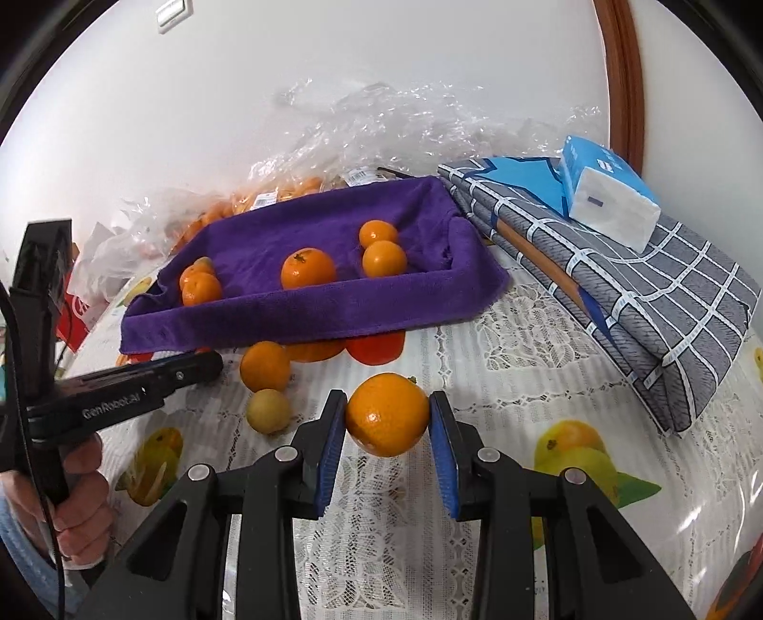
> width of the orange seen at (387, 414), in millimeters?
30
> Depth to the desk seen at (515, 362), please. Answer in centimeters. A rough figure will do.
16
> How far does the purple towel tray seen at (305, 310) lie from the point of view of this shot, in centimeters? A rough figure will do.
18
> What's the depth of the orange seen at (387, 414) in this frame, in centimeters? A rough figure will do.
10
